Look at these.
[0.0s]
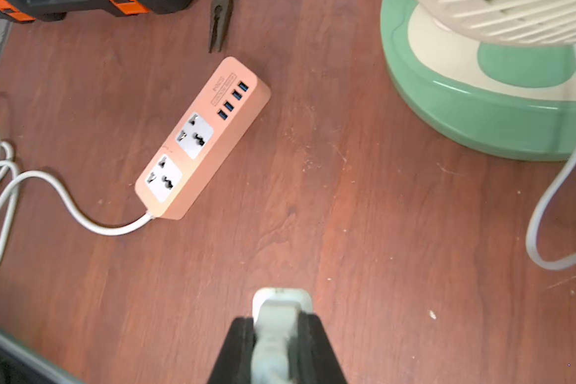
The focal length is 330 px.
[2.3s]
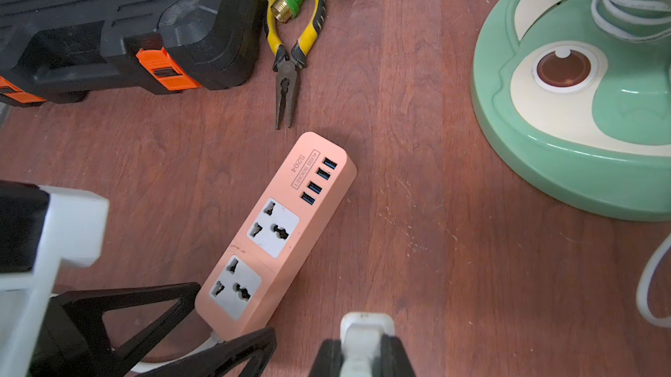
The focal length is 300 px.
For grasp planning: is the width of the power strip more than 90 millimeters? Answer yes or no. No
